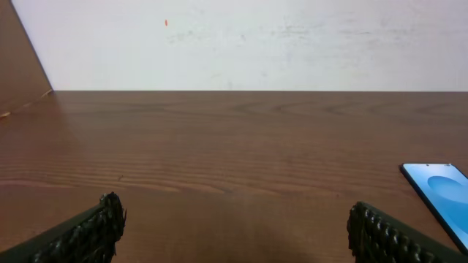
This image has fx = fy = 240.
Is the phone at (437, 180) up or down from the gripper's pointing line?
Down
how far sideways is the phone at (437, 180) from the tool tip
Right 0.27 m
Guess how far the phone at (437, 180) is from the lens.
Approx. 0.32 m
